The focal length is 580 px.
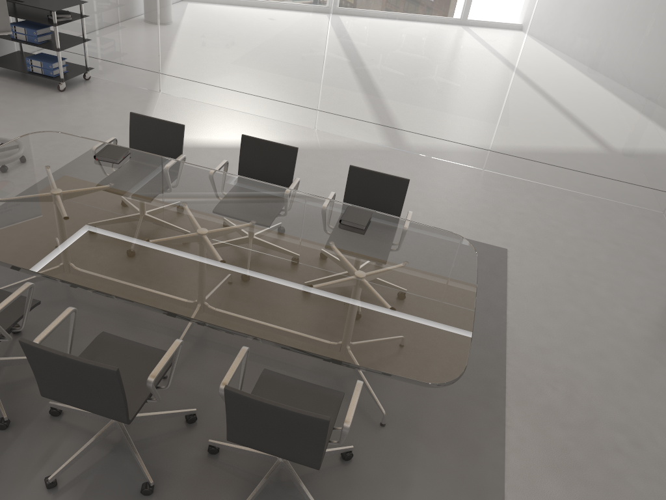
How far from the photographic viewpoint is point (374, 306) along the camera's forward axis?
2.84 meters

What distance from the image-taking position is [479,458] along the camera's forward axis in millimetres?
3064

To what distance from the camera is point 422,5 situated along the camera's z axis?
5.46 m

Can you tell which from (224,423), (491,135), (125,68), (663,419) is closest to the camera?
(224,423)

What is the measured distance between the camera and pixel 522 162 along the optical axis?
5.99m

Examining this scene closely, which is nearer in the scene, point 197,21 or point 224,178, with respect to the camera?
point 224,178

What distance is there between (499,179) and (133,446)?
455 centimetres

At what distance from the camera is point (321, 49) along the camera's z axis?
5917mm

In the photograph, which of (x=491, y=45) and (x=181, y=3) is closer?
(x=491, y=45)

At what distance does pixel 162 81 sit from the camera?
21.6 feet

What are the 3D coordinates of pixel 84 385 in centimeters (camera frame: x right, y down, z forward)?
(-100, 55, 232)

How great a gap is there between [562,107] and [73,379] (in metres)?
5.03

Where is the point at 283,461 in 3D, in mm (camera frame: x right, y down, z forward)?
(-235, 999, 2729)

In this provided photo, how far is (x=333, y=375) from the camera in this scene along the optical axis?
3400 millimetres

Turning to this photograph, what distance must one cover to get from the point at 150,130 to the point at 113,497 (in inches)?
99.6

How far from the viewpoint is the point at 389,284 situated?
3.00 meters

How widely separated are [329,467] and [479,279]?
2108mm

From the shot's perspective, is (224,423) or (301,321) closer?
(301,321)

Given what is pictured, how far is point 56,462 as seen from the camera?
2702 mm

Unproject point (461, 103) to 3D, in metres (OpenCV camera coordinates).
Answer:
(1.30, -1.48, 5.84)

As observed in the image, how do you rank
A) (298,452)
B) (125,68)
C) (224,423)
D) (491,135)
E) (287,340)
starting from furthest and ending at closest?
(125,68), (491,135), (224,423), (287,340), (298,452)

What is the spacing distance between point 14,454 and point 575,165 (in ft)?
17.7

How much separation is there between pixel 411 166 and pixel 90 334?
12.0ft
